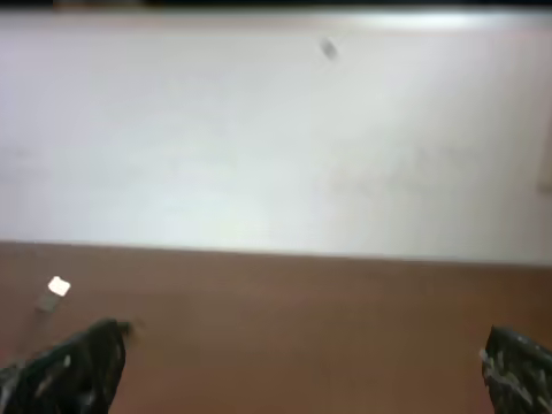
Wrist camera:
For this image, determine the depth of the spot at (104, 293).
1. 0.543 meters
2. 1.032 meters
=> 1. 0.543 meters
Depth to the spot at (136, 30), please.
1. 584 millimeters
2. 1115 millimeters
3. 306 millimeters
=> 1. 584 millimeters
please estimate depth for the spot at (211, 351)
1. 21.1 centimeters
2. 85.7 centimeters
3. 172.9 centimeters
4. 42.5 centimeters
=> 4. 42.5 centimeters
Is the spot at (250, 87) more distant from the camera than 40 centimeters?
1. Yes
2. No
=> 1. Yes
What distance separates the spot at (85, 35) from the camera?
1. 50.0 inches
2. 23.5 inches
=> 2. 23.5 inches
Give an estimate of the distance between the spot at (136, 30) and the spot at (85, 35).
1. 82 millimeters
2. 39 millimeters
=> 1. 82 millimeters
